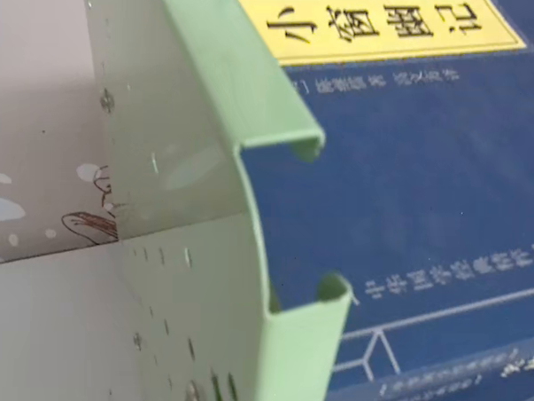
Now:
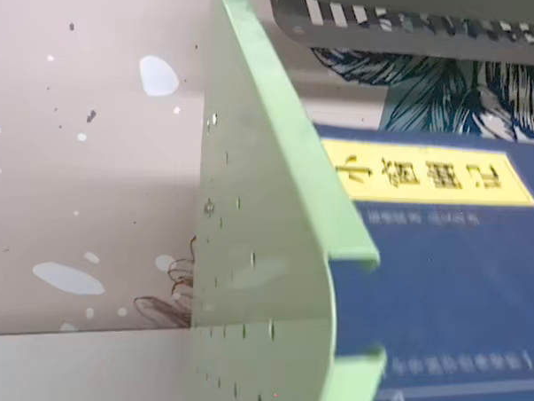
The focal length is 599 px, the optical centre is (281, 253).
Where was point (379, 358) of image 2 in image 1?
[340, 294]
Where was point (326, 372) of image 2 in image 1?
[262, 328]
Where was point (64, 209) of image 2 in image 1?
out of view
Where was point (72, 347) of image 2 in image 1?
out of view
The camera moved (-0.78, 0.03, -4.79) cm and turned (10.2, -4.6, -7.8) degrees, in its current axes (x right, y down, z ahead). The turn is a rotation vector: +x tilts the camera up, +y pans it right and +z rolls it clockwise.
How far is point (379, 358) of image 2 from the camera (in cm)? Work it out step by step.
In image 1: (340, 294)
Lens distortion: small, but non-square pixels can throw off triangulation
Depth by eye ≈ 12.5 cm
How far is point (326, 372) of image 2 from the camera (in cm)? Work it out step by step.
In image 1: (262, 328)
Lens distortion: small, but non-square pixels can throw off triangulation
Depth by eye ≈ 12.4 cm
